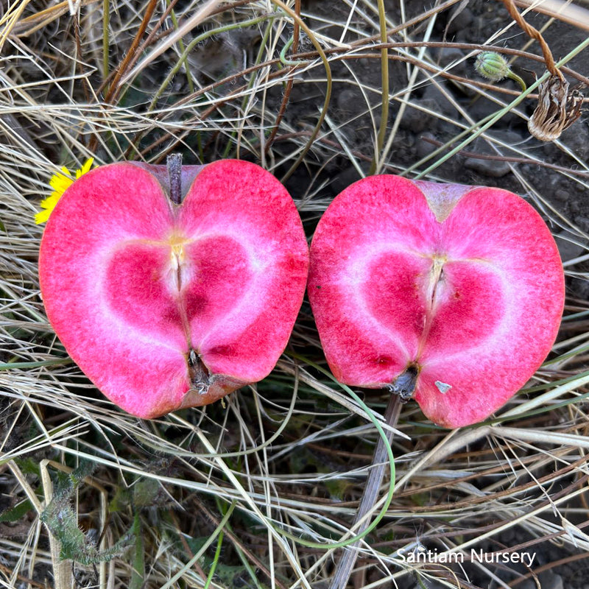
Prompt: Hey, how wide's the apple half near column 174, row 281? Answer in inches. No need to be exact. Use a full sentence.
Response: The apple half near column 174, row 281 is roughly 3 in across.

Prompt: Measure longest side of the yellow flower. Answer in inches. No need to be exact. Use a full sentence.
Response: The longest side of the yellow flower is approximately 1 in.

